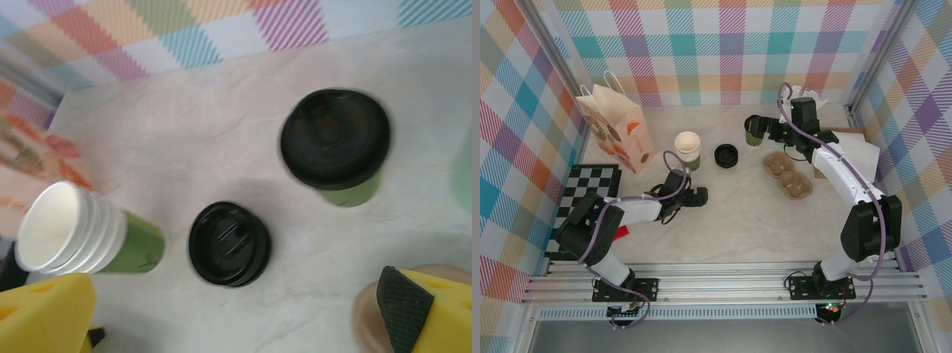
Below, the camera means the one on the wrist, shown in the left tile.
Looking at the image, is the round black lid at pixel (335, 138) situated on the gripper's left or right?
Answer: Right.
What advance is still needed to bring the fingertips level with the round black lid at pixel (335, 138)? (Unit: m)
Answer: 0.142 m.
